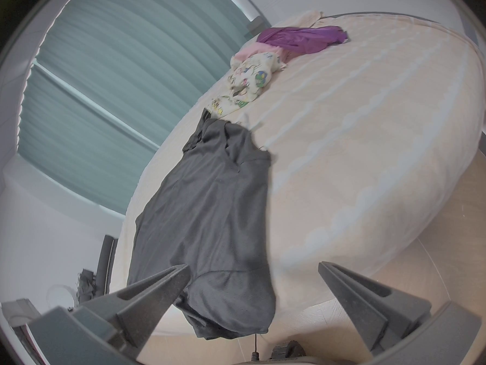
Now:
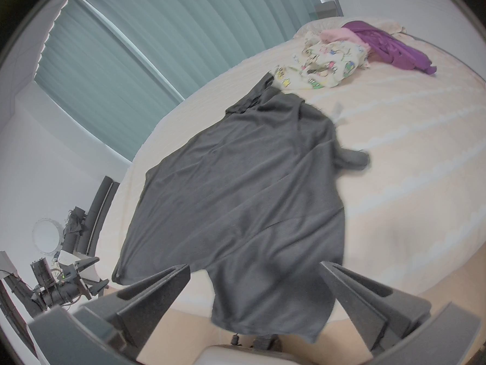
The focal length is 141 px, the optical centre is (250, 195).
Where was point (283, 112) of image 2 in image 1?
[216, 137]
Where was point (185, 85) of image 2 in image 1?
[157, 134]
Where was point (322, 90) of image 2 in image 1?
[247, 105]
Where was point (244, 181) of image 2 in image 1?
[194, 201]
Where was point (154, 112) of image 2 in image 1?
[136, 165]
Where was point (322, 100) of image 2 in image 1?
[244, 115]
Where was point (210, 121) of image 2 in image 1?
[174, 163]
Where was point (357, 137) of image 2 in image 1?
[268, 133]
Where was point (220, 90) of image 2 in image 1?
[182, 132]
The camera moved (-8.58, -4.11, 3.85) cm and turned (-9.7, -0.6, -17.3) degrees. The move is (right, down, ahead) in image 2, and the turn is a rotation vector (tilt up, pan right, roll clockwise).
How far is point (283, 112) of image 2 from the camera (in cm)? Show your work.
Match in image 1: (216, 137)
Lens distortion: too large to triangulate
Depth by eye ≈ 23.8 cm
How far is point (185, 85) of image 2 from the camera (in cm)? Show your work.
Match in image 1: (157, 134)
Lens distortion: too large to triangulate
Depth by eye ≈ 123.1 cm
